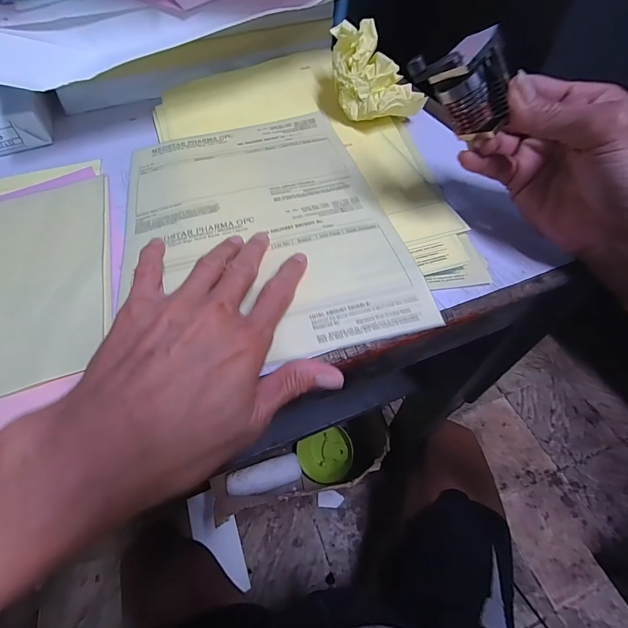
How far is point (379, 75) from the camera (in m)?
0.31
